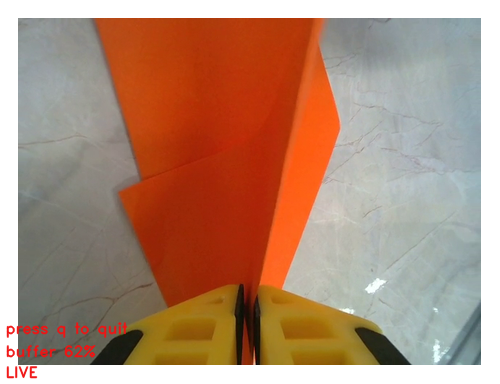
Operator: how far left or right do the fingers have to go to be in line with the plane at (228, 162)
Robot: 0.7 cm to the left
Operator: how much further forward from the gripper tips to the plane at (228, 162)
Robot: 3.0 cm
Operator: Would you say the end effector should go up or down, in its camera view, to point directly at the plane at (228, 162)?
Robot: Up
